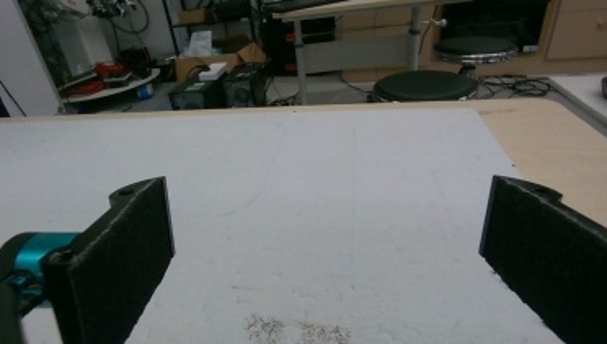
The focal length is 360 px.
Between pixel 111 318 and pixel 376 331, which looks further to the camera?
pixel 376 331

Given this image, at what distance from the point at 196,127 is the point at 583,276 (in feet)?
1.224

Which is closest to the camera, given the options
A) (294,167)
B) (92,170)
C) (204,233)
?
(204,233)

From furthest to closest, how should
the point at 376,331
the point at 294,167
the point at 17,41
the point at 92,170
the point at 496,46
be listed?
1. the point at 17,41
2. the point at 496,46
3. the point at 92,170
4. the point at 294,167
5. the point at 376,331

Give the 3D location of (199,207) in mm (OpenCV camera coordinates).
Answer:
(-76, 26, 256)

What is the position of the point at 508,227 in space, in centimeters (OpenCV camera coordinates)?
(5.3, 1.4, 9.4)

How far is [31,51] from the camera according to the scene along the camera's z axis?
1930 millimetres

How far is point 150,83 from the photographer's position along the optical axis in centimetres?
287.5

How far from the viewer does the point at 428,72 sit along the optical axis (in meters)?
1.271

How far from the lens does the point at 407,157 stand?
29.7 cm

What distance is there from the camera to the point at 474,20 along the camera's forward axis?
2318 millimetres

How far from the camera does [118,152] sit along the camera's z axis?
35.6 cm

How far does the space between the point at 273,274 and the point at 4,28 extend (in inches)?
94.11

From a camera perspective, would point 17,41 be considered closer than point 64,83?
Yes

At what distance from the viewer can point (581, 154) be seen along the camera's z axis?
30.6 centimetres

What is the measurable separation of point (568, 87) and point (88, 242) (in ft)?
8.472

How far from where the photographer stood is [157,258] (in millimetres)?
87

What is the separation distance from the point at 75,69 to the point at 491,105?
3.010 metres

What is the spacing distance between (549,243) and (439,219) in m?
0.149

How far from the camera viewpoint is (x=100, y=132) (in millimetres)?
412

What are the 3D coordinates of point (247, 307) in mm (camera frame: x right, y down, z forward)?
(-28, 68, 176)

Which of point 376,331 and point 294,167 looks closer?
point 376,331

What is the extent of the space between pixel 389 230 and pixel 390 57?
1.811 meters
